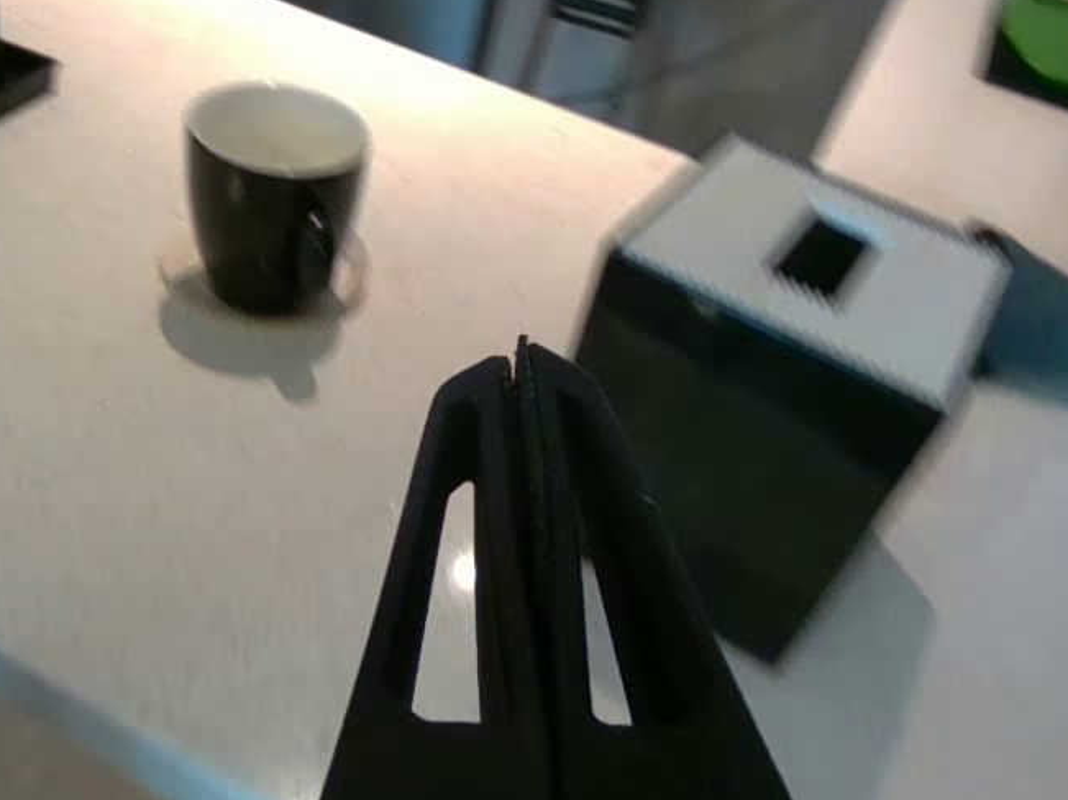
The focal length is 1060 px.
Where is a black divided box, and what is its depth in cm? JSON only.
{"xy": [793, 304], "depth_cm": 33.5}
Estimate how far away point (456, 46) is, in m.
2.03
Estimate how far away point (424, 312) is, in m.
0.56
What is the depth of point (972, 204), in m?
0.72
